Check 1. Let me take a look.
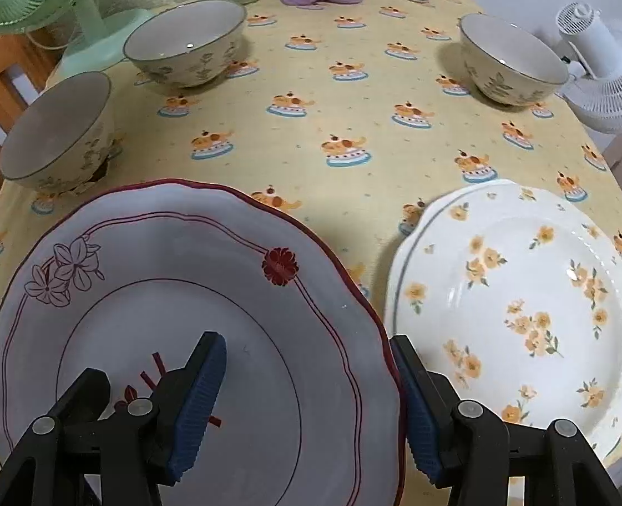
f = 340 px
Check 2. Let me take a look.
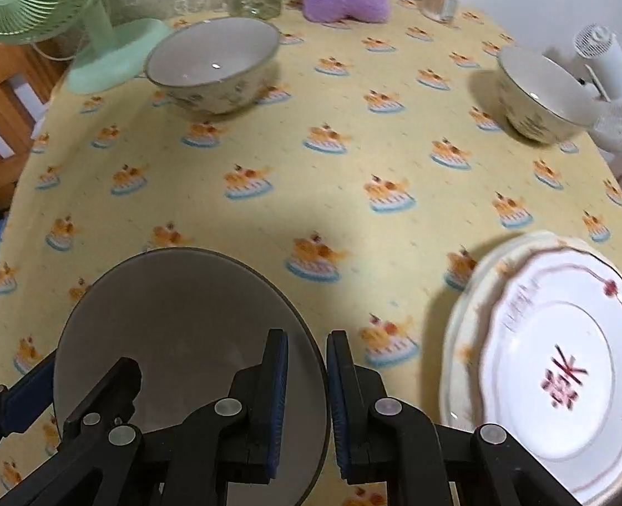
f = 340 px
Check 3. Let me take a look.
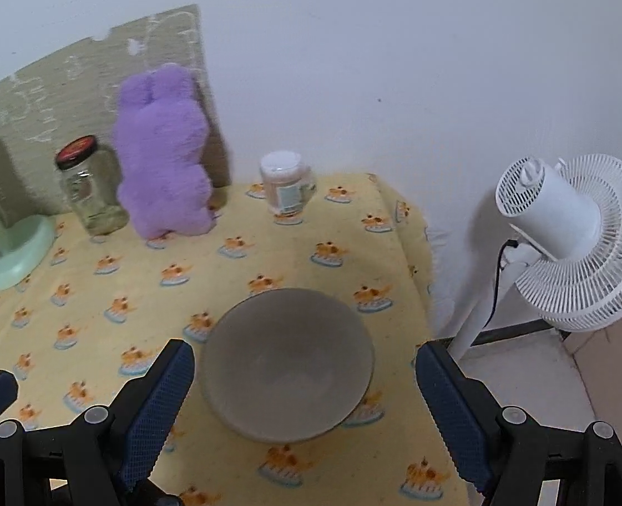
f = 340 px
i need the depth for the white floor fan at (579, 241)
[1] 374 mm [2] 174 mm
[1]
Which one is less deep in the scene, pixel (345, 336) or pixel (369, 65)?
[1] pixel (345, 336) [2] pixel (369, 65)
[1]
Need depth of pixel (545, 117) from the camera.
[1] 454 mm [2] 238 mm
[1]
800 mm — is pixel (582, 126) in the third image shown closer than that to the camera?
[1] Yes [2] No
[1]
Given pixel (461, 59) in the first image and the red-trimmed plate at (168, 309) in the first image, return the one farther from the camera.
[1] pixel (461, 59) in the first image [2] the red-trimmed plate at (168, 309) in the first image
[1]
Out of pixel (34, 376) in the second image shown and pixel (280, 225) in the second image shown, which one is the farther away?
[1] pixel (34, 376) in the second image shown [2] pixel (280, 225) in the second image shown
[2]
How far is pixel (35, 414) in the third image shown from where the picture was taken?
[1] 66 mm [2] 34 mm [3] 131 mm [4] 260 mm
[4]
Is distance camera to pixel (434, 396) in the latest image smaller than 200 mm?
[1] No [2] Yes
[2]
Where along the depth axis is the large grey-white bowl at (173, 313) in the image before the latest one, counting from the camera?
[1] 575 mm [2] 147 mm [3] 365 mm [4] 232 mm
[2]
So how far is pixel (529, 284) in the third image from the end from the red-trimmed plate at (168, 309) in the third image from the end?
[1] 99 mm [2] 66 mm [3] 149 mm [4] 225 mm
[4]
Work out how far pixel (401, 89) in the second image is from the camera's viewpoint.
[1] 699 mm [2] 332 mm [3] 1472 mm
[2]
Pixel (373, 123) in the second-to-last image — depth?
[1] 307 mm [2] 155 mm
[1]
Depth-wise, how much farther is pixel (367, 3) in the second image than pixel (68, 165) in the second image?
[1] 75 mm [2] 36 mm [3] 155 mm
[1]
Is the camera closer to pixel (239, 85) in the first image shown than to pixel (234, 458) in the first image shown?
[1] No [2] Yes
[1]
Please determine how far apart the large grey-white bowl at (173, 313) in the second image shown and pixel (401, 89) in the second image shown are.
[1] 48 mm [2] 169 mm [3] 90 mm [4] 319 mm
[4]
